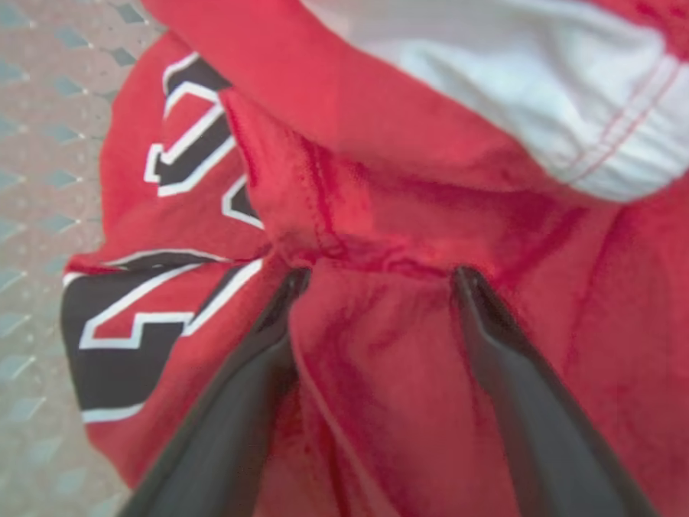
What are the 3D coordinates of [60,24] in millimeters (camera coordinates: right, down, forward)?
(-75, -62, 103)

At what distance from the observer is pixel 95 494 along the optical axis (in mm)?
116

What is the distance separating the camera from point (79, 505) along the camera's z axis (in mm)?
112

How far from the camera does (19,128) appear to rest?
4.08 inches

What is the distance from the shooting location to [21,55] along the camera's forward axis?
0.10 m

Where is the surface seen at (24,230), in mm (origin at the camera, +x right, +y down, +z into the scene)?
(-88, -8, 112)

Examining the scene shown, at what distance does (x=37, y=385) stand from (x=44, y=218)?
0.160 feet

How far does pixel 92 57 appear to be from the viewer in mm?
114

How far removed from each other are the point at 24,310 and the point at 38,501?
5.2 centimetres

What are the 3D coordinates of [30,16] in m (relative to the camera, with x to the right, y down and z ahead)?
(-0.077, -0.060, 0.097)

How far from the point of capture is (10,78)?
98 mm

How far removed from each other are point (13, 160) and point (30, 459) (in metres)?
0.08

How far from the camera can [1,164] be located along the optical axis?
0.10 metres

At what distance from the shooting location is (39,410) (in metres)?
0.12

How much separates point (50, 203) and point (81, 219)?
0.01 metres

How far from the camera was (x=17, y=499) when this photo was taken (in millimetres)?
103

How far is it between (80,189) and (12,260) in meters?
0.03
